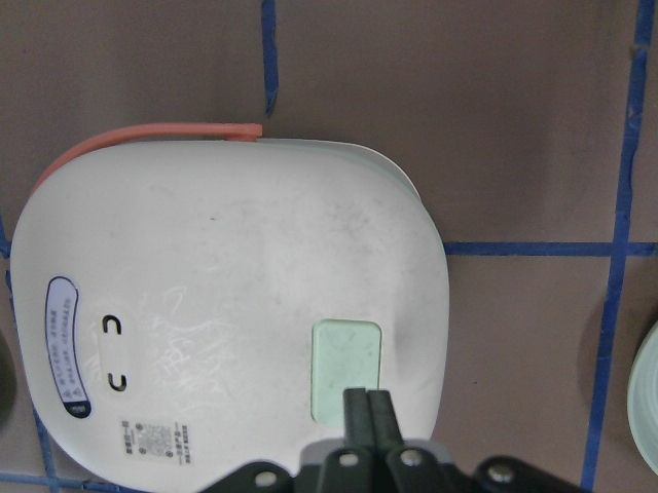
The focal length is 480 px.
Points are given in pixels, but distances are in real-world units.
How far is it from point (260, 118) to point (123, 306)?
0.198m

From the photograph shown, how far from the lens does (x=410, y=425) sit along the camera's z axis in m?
0.189

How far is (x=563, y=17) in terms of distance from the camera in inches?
11.90

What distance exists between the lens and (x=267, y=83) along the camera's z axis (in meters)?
0.337

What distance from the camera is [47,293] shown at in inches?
7.46

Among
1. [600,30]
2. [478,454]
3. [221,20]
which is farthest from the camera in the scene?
[478,454]

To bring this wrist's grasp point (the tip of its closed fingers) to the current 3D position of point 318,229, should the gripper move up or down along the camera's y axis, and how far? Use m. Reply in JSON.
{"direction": "up", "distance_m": 0.065}

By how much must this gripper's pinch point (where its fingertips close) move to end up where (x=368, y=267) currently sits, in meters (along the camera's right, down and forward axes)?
(0.001, -0.051, 0.012)

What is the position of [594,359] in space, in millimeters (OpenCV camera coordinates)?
(195, 88, 357)

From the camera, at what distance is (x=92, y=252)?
0.183m

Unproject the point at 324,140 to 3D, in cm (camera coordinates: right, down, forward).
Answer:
(-0.8, -7.4, 34.1)

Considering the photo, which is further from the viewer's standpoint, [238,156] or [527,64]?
[527,64]

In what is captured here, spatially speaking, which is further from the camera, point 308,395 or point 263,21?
point 263,21

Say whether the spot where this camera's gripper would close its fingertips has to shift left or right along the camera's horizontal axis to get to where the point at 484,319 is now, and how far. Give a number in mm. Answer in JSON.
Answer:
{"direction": "right", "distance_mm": 103}

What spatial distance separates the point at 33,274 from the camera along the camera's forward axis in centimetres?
19.3

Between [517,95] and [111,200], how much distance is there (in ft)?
0.860

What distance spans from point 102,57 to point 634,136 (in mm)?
377

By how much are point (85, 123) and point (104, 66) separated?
1.82 inches

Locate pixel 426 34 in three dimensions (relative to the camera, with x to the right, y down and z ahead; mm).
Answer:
(60, -139, 316)

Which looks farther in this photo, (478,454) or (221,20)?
(478,454)

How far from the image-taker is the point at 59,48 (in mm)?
350

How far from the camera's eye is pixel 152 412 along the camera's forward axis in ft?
0.641

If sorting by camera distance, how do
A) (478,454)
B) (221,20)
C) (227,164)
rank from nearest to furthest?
(227,164)
(221,20)
(478,454)

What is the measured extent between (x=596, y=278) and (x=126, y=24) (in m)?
0.384

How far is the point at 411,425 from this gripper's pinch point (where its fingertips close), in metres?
0.038

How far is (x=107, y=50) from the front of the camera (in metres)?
0.346

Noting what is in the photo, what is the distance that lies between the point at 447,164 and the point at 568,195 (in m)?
0.085
